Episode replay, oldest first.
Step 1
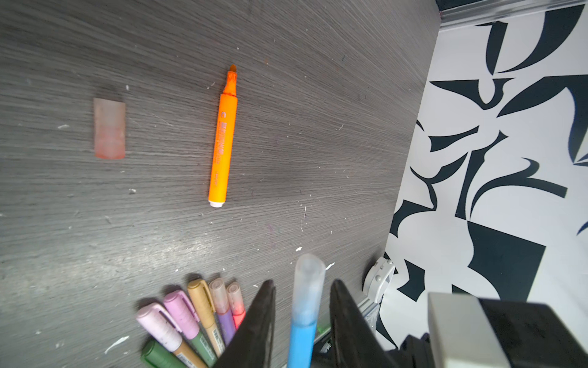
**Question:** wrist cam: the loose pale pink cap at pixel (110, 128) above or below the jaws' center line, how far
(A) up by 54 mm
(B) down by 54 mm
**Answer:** (A)

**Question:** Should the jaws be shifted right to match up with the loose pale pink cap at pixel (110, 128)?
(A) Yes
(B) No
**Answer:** (B)

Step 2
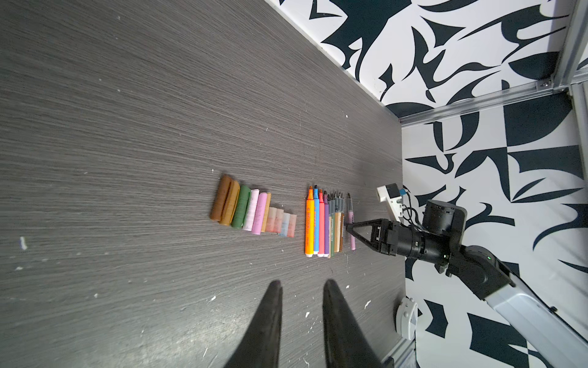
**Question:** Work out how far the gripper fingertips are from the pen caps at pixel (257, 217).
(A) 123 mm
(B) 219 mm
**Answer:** (B)

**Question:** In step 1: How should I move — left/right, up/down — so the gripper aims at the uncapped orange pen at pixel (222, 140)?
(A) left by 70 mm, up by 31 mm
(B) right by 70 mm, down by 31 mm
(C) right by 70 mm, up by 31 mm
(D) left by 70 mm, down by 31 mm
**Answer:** (A)

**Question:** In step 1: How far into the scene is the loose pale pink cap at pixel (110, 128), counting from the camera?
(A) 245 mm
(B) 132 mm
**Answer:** (B)

